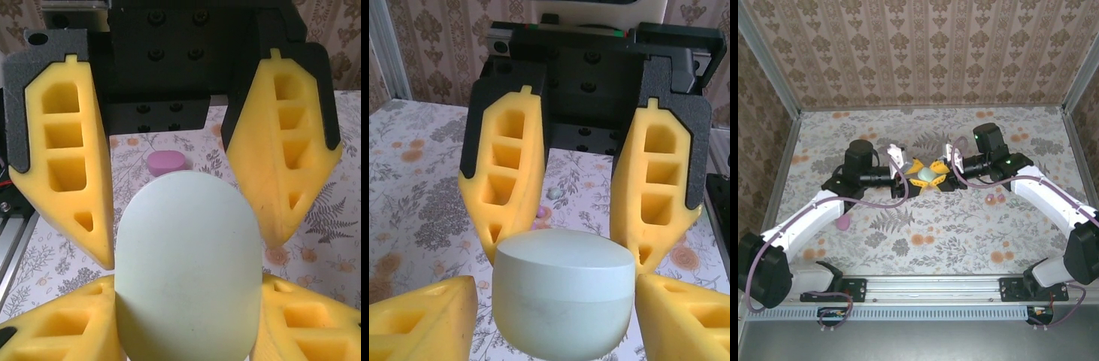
Ranking pixel 661,256 and the case near 562,300 by depth, the farther comes out as pixel 661,256.
The camera sees pixel 391,161 at a depth of 53.9 centimetres.
Looking through the camera, pixel 380,58 is about 71.0 centimetres away.
Judging by eye, pixel 470,148 is 10.3 centimetres from the camera.
Looking at pixel 434,221 and pixel 523,189, the one further back is pixel 434,221.
From where the picture was taken, pixel 569,54 is about 11.2 centimetres away.
